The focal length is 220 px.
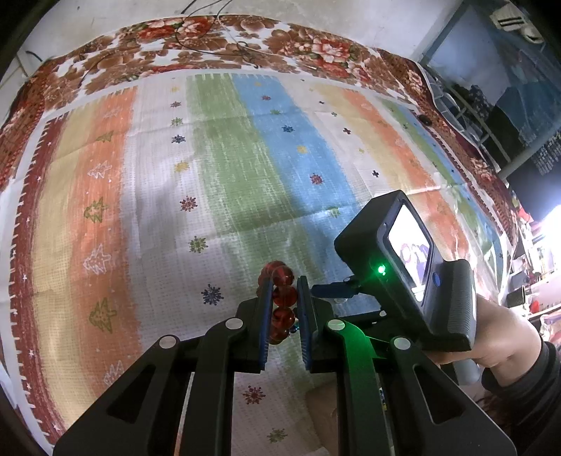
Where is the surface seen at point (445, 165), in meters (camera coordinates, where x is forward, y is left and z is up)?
(0.559, -0.551, 0.228)

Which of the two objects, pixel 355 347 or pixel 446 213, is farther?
pixel 446 213

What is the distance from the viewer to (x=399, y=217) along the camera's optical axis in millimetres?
123

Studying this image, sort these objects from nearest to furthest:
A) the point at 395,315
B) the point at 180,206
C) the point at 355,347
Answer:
the point at 355,347 < the point at 395,315 < the point at 180,206

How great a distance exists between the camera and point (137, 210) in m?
0.221

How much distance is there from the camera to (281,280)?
0.123 meters

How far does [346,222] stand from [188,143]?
0.265 metres

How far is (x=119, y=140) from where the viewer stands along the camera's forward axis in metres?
0.249

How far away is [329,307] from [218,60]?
0.632 meters

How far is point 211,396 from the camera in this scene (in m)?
0.045

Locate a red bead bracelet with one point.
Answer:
[283,298]

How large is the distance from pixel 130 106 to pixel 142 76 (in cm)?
14.3

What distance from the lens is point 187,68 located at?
37.8 cm

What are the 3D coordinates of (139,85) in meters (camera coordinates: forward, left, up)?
(0.314, 0.324, 0.328)

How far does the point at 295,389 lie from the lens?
191mm

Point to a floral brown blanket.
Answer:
(210, 39)

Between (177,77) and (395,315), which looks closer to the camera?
(395,315)

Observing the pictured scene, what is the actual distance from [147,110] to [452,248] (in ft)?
2.238

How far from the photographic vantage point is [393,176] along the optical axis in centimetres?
40.0
